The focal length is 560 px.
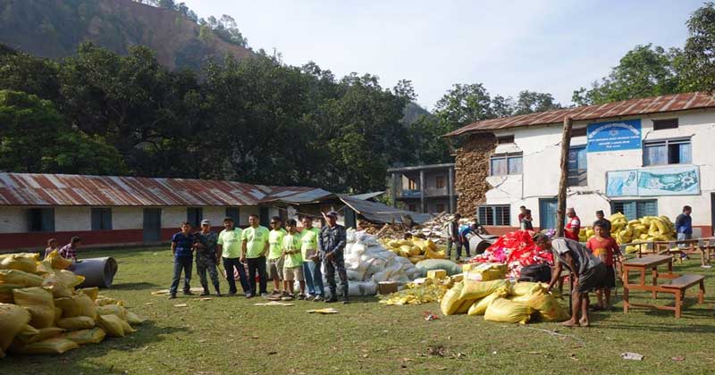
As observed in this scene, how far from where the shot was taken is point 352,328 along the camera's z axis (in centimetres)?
781

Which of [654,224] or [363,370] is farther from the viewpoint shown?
[654,224]

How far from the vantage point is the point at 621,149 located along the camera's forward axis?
78.3ft

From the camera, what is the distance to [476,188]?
28500 millimetres

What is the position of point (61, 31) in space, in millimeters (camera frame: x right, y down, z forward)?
(-40913, -21537, 76875)

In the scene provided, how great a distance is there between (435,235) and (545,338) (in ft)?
59.7

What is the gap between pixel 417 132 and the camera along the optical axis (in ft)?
177

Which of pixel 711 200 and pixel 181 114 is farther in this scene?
pixel 181 114

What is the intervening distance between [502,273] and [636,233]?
422 inches

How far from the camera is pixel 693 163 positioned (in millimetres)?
22062

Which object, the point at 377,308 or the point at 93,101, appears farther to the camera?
the point at 93,101

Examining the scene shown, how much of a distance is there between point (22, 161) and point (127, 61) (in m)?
9.55

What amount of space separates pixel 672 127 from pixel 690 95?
2923 millimetres

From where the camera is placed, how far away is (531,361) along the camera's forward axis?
19.2 feet

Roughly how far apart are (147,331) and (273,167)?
113ft

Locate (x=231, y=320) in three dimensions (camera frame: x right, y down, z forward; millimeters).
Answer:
(-1921, 2044, 8516)

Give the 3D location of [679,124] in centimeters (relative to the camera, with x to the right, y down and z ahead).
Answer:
(1298, -254, 2242)

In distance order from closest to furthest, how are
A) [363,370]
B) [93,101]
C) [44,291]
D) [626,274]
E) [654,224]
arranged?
1. [363,370]
2. [44,291]
3. [626,274]
4. [654,224]
5. [93,101]

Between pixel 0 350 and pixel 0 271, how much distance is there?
3.88 feet

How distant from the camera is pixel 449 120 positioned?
53.9 meters

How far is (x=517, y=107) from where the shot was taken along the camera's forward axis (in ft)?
207

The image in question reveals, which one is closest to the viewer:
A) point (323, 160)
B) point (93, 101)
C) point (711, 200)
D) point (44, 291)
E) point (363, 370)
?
point (363, 370)

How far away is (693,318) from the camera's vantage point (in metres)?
7.79
